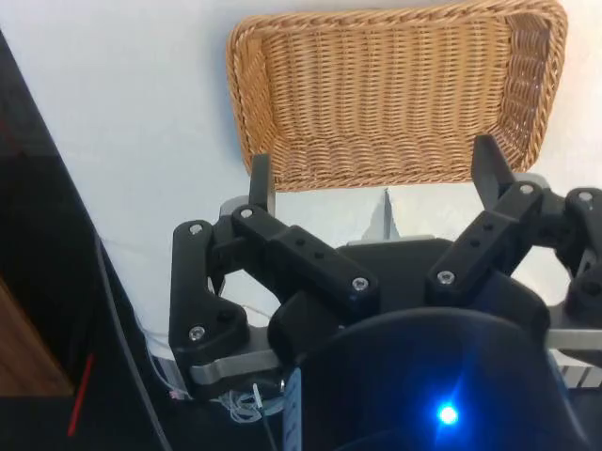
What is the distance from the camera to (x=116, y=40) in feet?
1.85

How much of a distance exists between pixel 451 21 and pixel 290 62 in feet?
0.52

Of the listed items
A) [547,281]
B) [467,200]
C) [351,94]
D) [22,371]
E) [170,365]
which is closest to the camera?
[351,94]

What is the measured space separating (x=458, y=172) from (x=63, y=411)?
2.991 feet

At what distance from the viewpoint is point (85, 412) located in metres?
1.11

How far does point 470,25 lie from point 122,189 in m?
0.43

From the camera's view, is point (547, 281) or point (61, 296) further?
point (61, 296)

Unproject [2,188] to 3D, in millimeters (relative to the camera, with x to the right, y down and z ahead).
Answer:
(-623, -98, 1197)

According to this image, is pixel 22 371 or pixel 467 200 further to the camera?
pixel 22 371

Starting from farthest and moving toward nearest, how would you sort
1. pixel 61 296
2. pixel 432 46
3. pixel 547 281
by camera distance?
pixel 61 296
pixel 547 281
pixel 432 46

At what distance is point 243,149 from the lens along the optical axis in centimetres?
57.2

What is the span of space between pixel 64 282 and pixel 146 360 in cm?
24.4

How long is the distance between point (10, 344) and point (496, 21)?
3.025 ft

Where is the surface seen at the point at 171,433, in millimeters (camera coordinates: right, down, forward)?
(-250, 377, 1095)

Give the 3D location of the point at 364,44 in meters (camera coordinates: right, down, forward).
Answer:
(0.059, -0.182, 0.548)

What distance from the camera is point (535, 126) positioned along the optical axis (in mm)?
554

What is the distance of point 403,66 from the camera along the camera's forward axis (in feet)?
1.85

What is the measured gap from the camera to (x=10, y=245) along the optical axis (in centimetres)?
116.7

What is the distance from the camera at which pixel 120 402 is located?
111.3cm

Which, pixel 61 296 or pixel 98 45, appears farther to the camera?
pixel 61 296

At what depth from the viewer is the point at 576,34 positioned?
555 millimetres

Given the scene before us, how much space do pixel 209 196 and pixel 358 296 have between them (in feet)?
1.96

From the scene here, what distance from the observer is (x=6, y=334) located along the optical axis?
983 millimetres
